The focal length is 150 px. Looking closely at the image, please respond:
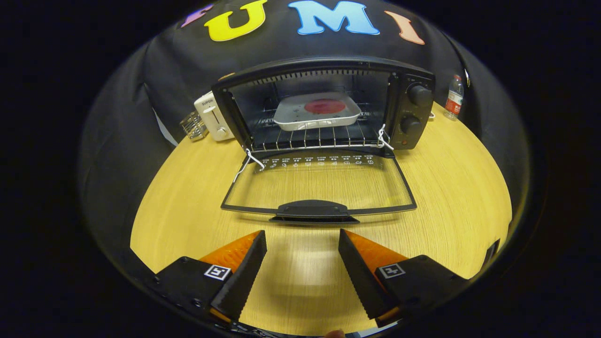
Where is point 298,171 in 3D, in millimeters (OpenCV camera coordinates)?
(-10, -7, 261)

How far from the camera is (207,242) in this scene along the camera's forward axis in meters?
0.19

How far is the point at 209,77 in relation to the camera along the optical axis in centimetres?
46.7

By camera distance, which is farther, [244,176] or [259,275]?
[244,176]

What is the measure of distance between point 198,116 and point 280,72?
437 mm

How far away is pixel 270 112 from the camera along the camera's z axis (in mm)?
349

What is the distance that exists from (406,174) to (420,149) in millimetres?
101

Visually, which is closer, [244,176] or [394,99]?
[394,99]

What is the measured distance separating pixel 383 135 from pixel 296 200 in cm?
18.4

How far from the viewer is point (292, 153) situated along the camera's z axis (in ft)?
0.93

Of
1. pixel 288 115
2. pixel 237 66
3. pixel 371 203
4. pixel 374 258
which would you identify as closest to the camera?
pixel 374 258

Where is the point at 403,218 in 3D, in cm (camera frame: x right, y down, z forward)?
(14.0, 7.1, 17.8)

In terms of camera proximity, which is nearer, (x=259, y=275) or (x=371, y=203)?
(x=259, y=275)

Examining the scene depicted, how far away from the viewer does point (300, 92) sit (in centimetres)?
39.2

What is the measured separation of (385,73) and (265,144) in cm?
24.0

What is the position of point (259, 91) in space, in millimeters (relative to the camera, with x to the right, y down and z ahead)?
(-101, -218, 293)

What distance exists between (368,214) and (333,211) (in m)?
0.04

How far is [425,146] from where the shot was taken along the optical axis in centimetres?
26.0

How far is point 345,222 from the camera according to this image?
17.1cm

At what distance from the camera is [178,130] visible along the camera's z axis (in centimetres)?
62.3

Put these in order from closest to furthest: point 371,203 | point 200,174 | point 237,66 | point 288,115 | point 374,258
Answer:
1. point 374,258
2. point 371,203
3. point 288,115
4. point 200,174
5. point 237,66

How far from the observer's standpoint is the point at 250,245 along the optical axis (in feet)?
0.37

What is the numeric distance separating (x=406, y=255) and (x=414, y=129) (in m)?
0.22
